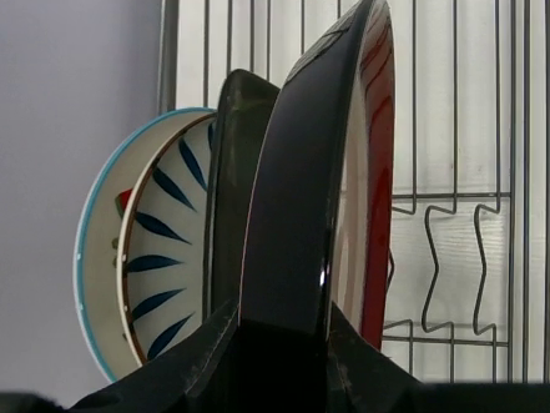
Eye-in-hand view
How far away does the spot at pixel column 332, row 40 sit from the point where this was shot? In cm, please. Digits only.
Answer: 13.1
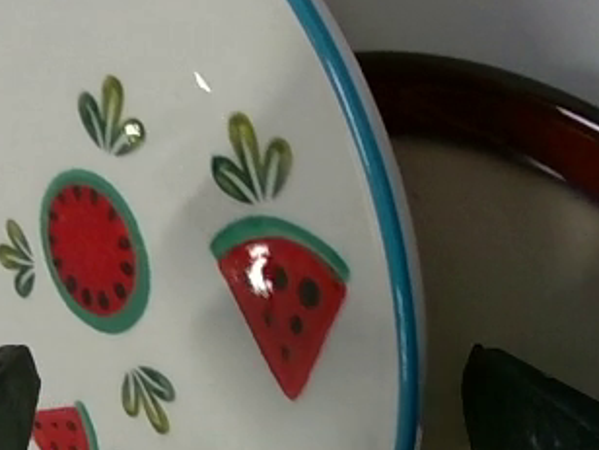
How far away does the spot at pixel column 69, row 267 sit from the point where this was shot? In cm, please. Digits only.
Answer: 19.3
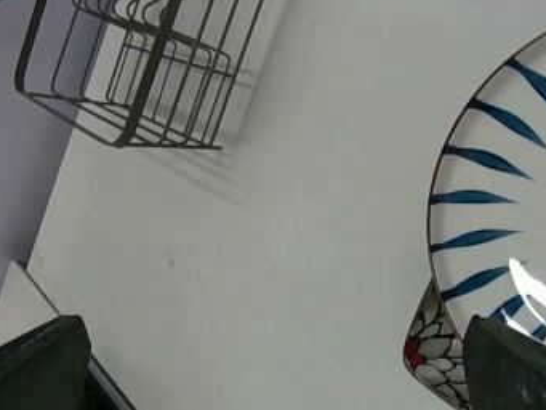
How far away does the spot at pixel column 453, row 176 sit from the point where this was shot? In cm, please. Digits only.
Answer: 34.7
